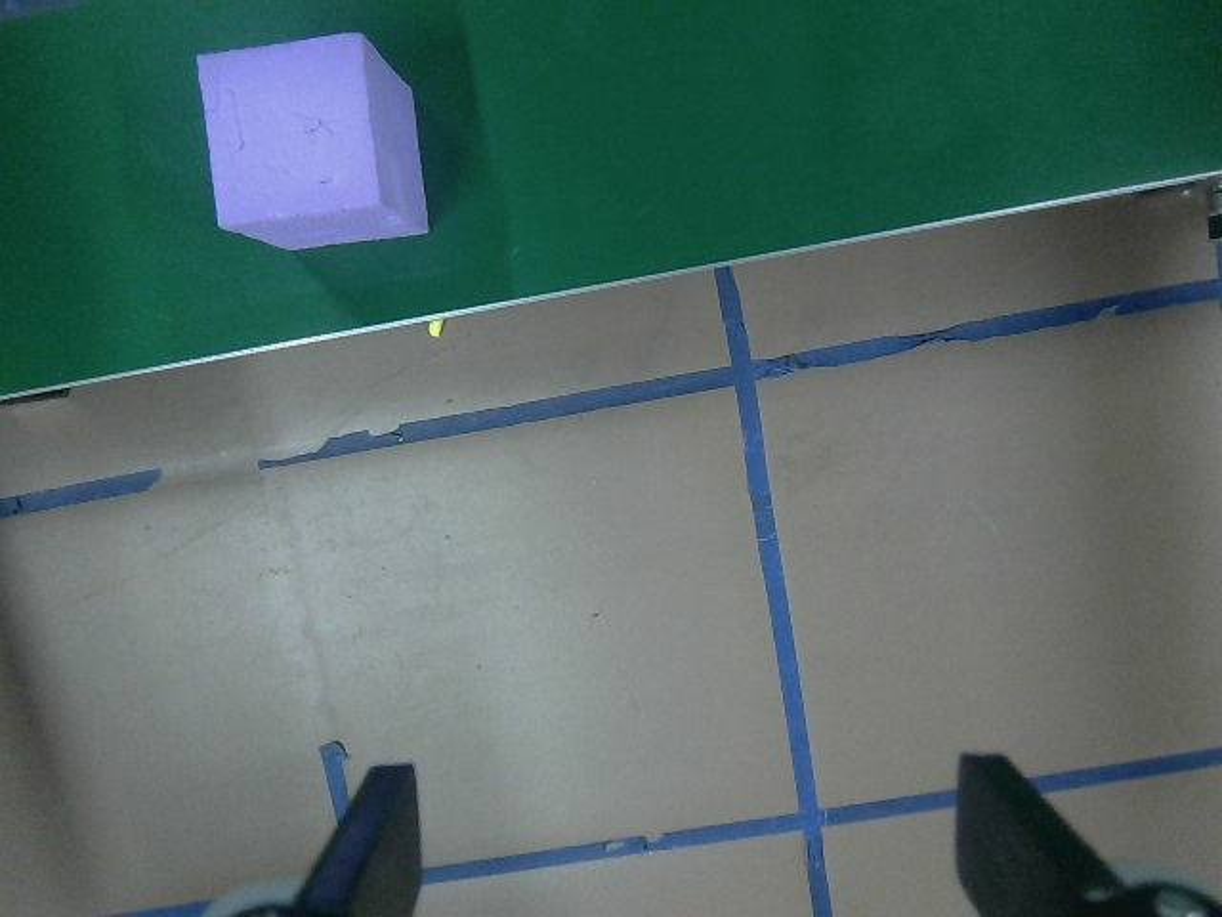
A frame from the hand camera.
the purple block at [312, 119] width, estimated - 8 cm
